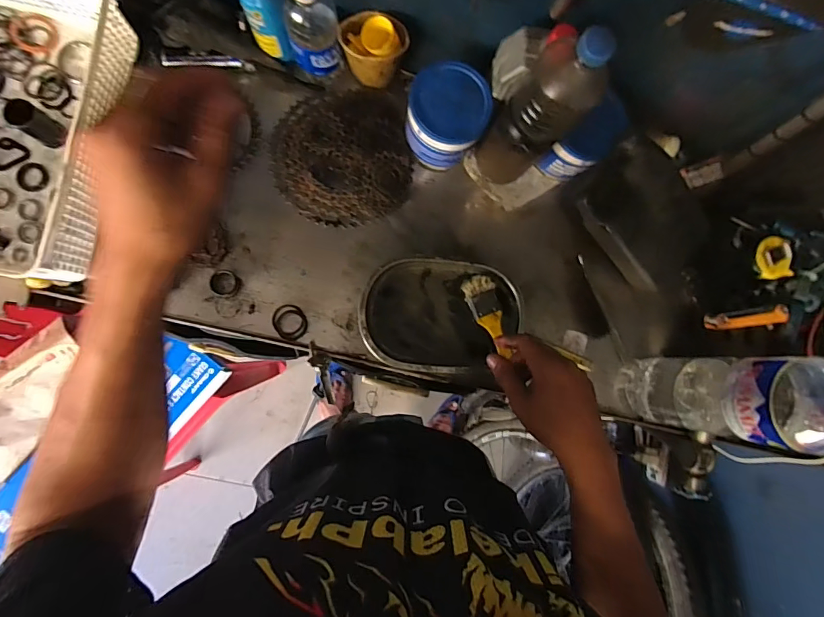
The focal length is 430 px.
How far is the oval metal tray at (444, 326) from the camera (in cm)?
59.0
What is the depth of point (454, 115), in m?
0.520
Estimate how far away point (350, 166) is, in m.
0.577
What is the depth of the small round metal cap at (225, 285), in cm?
56.4
